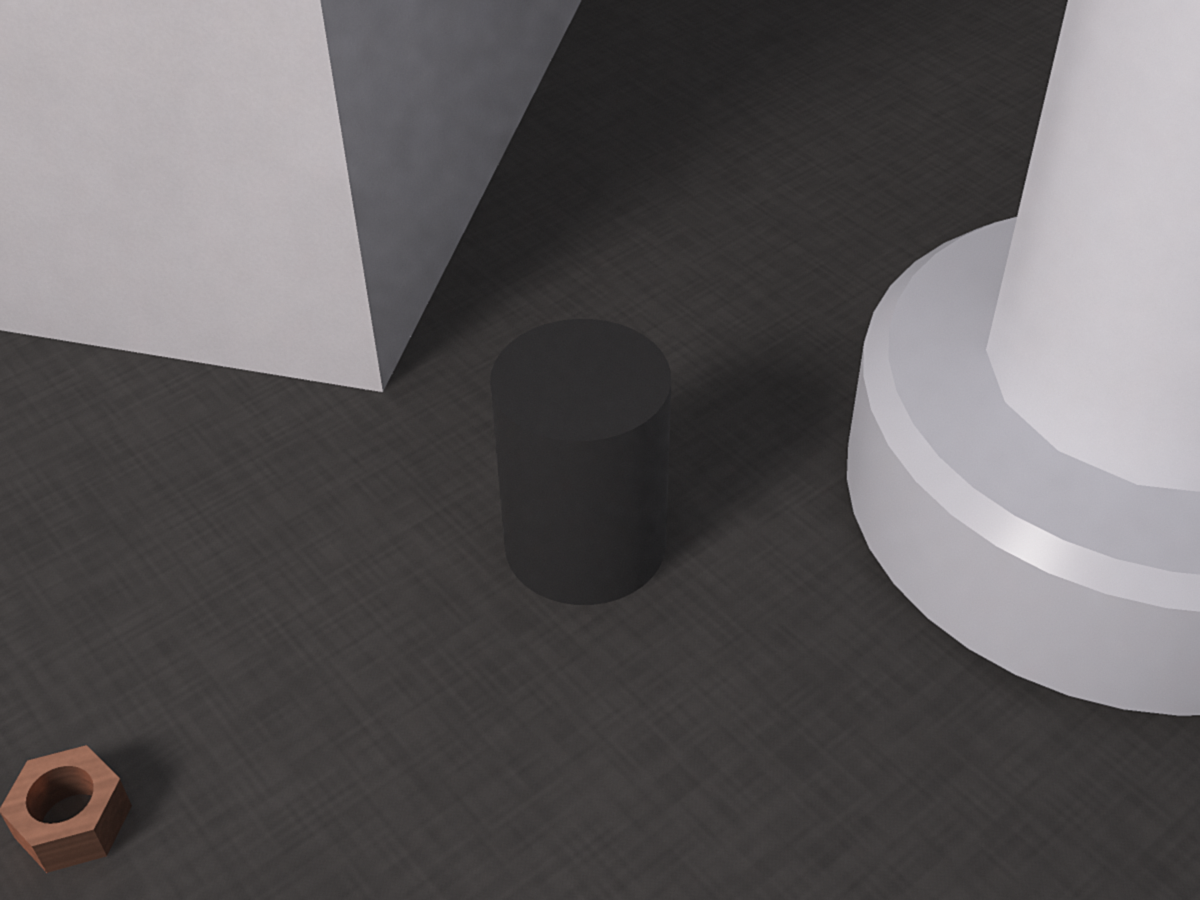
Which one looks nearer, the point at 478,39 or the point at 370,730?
the point at 370,730

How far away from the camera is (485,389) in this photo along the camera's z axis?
1.008 feet

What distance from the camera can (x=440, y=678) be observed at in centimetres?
25.5

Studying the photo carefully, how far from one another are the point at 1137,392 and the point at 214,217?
0.565ft

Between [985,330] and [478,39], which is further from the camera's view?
[478,39]

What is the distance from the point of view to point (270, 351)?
0.307m

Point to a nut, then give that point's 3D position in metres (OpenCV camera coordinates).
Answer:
[56, 786], at (-0.088, 0.054, 0.236)

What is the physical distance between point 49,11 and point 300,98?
0.047 meters

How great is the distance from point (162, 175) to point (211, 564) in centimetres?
7.5

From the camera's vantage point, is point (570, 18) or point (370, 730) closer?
point (370, 730)

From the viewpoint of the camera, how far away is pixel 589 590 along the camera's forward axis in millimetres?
263

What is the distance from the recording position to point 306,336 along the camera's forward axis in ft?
0.987

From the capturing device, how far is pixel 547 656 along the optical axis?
0.258m

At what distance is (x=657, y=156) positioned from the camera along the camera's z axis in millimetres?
367

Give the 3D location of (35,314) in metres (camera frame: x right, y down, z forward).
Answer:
(-0.122, -0.029, 0.316)

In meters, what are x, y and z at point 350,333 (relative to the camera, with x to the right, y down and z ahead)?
(-0.051, -0.024, 0.297)

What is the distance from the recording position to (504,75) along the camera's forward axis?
0.358 metres
